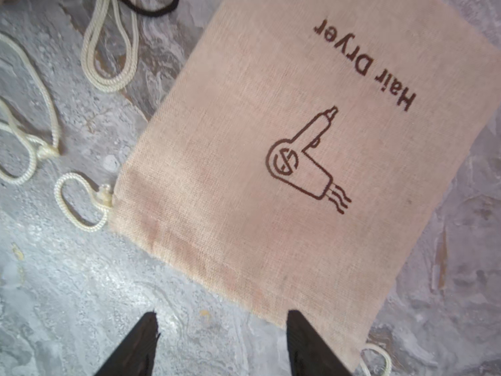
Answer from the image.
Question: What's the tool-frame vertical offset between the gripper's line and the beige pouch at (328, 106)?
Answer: Looks like 7.0 cm up.

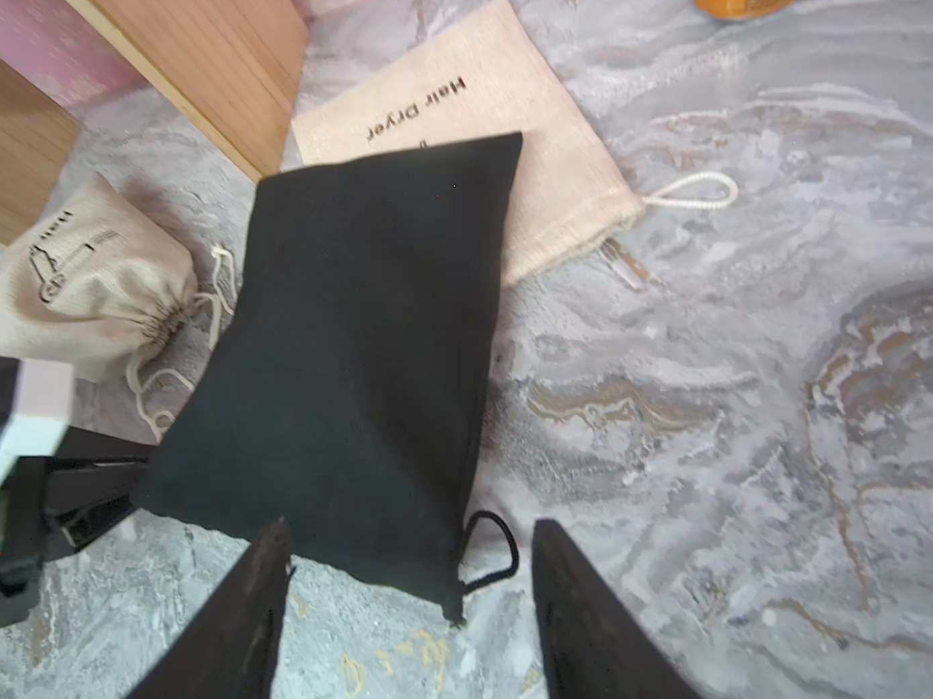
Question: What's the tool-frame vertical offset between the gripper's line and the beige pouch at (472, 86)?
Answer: Looks like 6.2 cm up.

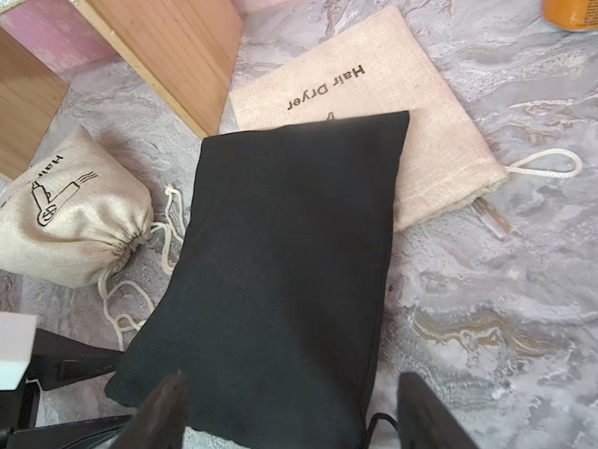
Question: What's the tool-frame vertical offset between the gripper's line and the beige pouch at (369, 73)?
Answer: Looks like 1.8 cm up.

